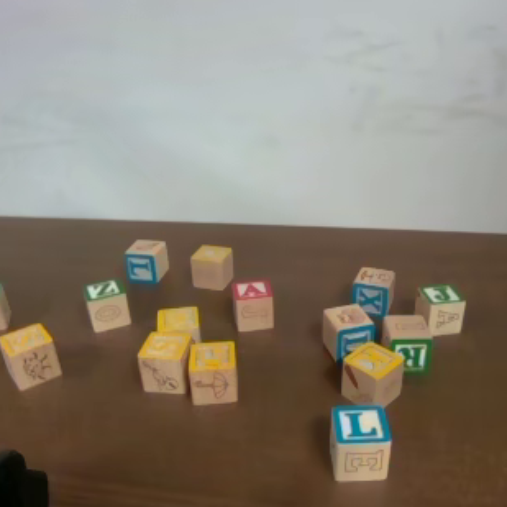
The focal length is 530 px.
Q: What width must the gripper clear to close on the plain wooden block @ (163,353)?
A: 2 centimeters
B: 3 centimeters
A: B
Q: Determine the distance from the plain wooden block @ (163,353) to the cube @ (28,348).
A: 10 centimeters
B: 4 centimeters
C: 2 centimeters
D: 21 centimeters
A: A
